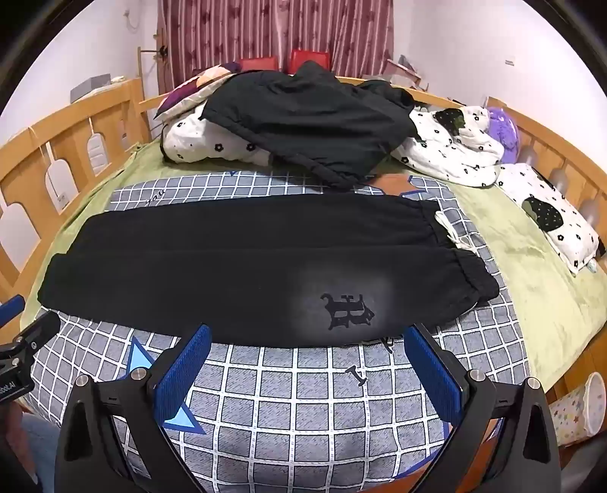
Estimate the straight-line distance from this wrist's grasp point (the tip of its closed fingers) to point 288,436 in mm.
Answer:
176

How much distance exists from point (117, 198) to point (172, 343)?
0.56m

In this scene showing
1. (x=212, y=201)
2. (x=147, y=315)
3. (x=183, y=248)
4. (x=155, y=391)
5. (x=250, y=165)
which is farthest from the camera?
(x=250, y=165)

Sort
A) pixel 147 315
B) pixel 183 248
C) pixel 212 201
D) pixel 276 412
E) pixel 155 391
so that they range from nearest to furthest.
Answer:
1. pixel 155 391
2. pixel 276 412
3. pixel 147 315
4. pixel 183 248
5. pixel 212 201

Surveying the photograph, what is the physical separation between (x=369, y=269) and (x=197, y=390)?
0.972 feet

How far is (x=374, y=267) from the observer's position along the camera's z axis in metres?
0.35

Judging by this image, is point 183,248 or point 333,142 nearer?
point 183,248

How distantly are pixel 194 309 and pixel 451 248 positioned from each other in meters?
0.44

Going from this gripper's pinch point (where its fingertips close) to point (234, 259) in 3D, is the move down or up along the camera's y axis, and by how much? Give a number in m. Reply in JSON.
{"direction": "up", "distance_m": 0.035}

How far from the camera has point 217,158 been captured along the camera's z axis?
27.04 inches

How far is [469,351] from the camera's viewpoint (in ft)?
0.89

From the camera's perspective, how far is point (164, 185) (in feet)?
1.79

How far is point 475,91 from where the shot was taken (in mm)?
1012

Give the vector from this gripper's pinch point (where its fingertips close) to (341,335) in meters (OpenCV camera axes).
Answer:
(0.042, 0.061, 0.157)

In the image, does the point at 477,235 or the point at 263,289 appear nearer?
the point at 263,289

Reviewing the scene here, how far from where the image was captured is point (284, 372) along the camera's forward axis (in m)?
0.26

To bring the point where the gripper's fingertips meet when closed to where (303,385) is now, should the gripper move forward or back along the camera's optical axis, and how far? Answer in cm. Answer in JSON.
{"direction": "forward", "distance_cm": 12.0}

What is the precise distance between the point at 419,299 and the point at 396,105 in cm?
69.1

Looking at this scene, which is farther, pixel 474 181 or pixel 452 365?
pixel 474 181

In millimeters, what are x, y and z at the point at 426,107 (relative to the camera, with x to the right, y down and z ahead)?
(620, -788, 919)

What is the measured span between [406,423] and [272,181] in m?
0.57

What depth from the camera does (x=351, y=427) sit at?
0.696 feet

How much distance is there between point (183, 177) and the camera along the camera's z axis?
1.825 ft

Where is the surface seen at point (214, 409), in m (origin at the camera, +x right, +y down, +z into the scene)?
(-0.108, 0.176, 0.216)

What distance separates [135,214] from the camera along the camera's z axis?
456 mm

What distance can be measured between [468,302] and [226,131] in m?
0.69

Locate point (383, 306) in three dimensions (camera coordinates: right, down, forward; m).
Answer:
(0.106, 0.067, 0.312)
